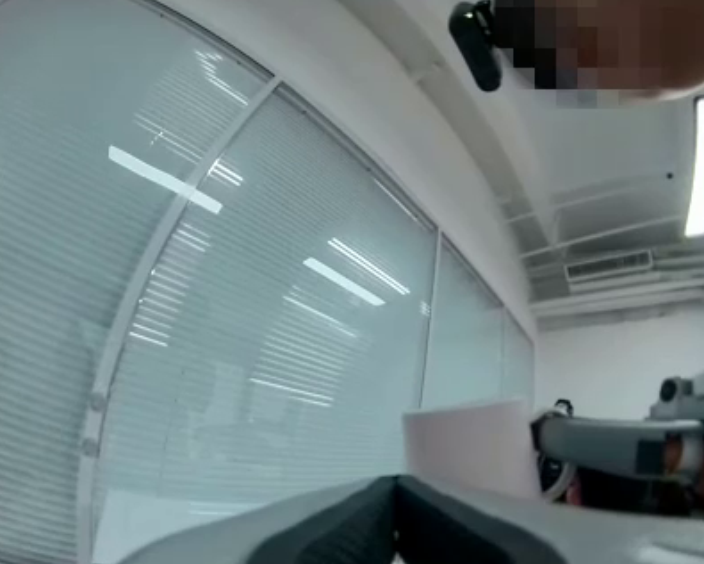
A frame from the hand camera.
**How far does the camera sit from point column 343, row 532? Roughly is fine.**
Around 5 centimeters.

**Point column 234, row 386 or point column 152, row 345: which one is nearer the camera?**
Point column 152, row 345.

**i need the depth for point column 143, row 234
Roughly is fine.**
Around 59 centimeters.

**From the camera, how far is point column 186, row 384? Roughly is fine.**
Around 56 centimeters.

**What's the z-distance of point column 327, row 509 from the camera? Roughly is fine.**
Around 6 centimeters.

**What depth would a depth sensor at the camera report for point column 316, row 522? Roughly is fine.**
Around 6 centimeters.

